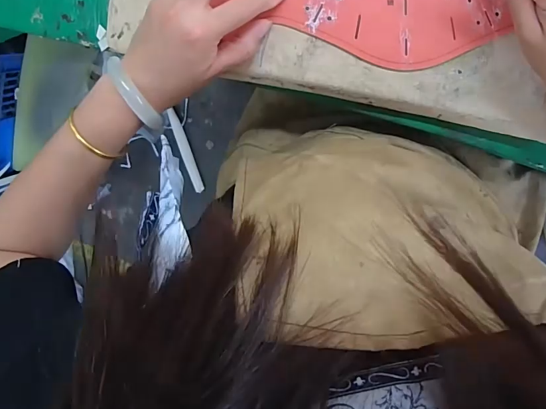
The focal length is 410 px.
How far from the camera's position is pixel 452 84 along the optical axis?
0.273 meters

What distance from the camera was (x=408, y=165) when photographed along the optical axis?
0.247 m

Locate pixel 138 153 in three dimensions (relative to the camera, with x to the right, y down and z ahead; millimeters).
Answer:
(-371, -128, 1069)

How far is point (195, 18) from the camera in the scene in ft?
0.767

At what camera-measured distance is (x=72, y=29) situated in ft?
1.050

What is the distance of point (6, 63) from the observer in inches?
28.14

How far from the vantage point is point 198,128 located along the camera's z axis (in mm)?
1044

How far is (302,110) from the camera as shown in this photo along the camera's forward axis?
0.436m

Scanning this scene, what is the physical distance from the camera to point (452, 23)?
25.3 centimetres

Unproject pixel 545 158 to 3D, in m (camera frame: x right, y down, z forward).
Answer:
(0.242, -0.035, 0.303)

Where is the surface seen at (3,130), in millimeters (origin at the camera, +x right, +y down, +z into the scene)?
(-656, -147, 811)

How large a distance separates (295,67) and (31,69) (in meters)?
0.777

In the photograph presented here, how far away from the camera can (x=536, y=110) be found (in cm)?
26.9
